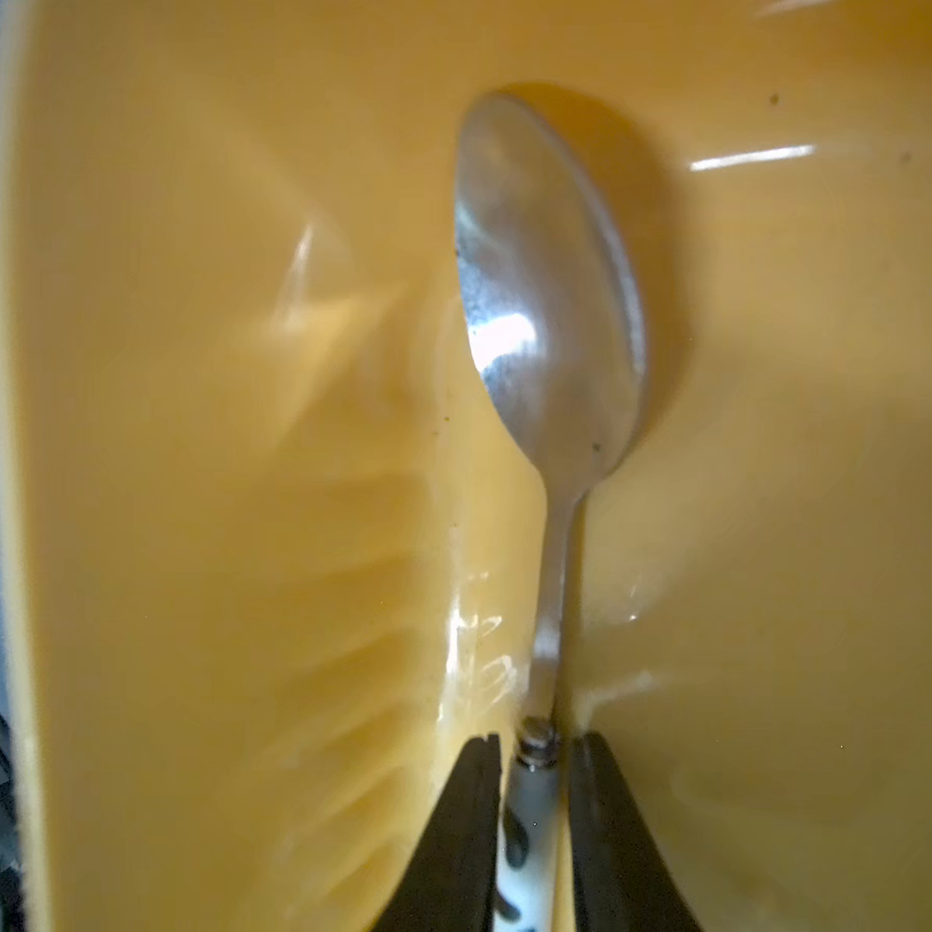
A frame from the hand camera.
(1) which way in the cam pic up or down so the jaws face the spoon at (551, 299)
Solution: up
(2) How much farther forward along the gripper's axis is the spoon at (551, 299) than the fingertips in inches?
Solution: roughly 0.8 inches
